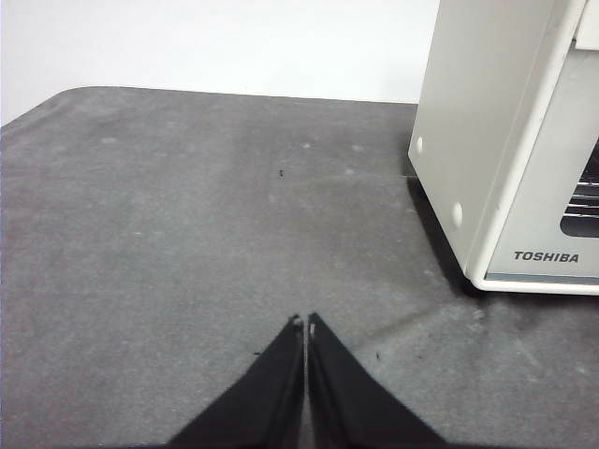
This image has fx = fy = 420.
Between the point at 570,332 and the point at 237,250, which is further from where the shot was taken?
point at 237,250

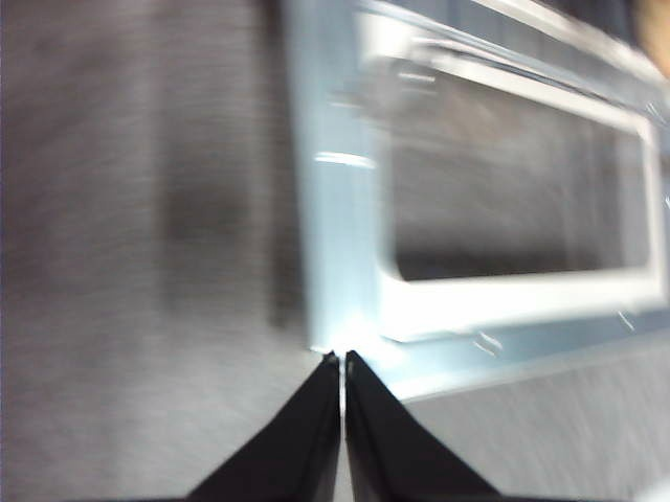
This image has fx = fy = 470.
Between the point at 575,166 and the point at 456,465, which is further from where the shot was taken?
point at 575,166

